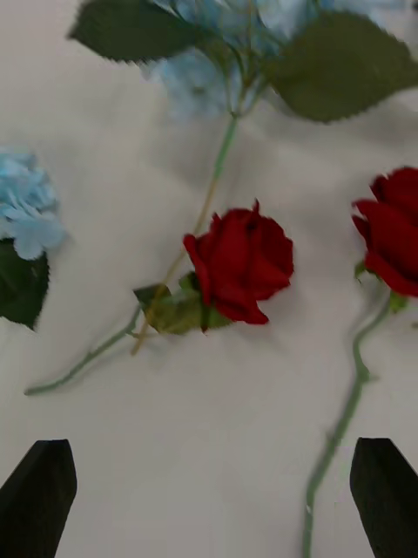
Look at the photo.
Question: How far off is the spot at [173, 488] from whoever took this picture?
A. 207 millimetres B. 139 millimetres C. 308 millimetres
Answer: C

Question: How far off is the spot at [182, 227] from whoever took this picture?
A. 294 millimetres B. 179 millimetres
Answer: A

Question: How far off is the spot at [367, 411] from whoever took this picture?
A. 394 millimetres B. 251 millimetres
Answer: B

Question: How far off is the spot at [170, 130] from whoever took this picture?
A. 294 millimetres B. 85 millimetres C. 46 millimetres D. 158 millimetres
Answer: A

Question: How far off is the spot at [338, 34] from whoever took this picture?
A. 362 millimetres B. 189 millimetres
Answer: B

Question: How far off is the spot at [286, 39] from whoever took this picture?
A. 199 millimetres B. 96 millimetres
Answer: A

Question: the depth at the spot at [231, 134]?
A. 270 millimetres B. 499 millimetres
Answer: A

